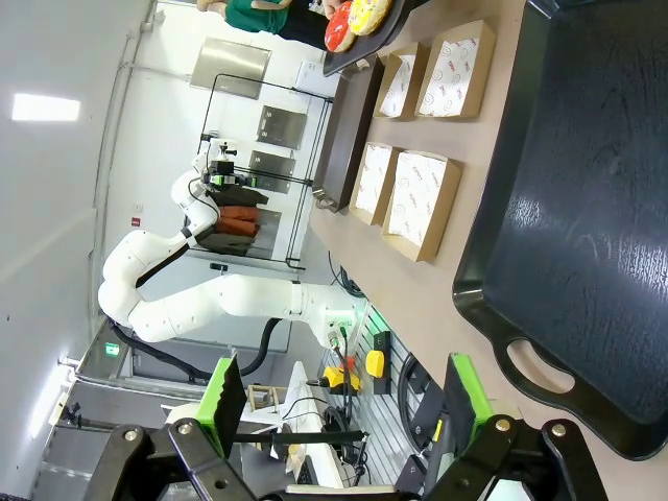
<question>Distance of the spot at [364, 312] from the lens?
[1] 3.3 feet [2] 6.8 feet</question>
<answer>[1]</answer>
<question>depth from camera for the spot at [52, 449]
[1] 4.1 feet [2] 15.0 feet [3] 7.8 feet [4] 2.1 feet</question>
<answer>[3]</answer>
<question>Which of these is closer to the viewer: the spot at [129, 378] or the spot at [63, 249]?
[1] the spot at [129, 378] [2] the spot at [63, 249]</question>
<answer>[2]</answer>
